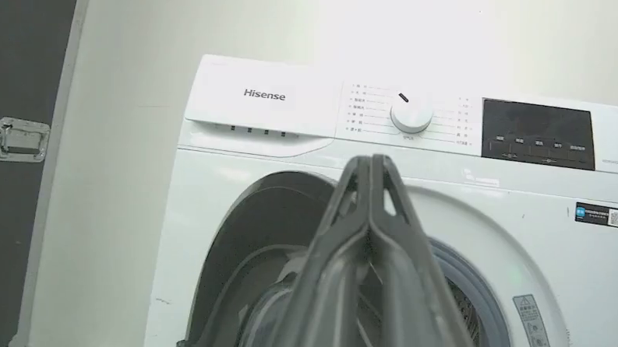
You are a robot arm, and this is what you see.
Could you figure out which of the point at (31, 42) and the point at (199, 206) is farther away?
the point at (31, 42)
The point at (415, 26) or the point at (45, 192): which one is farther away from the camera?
the point at (45, 192)
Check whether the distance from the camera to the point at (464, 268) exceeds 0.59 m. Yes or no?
no
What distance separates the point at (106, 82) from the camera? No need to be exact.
1.13 m
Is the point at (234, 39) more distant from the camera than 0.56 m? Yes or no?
yes
